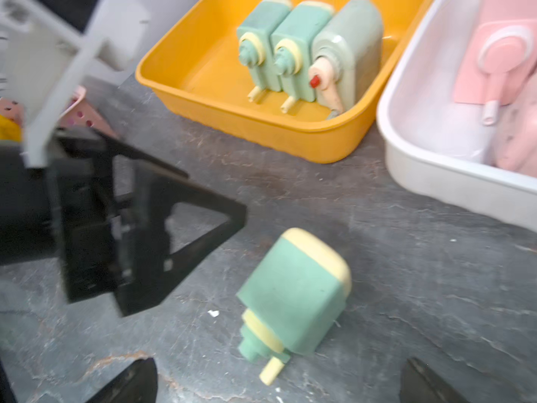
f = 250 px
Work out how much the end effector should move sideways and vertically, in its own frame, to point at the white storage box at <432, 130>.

right: 6.5 inches and up: 2.1 inches

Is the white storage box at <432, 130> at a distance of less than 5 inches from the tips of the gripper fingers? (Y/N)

N

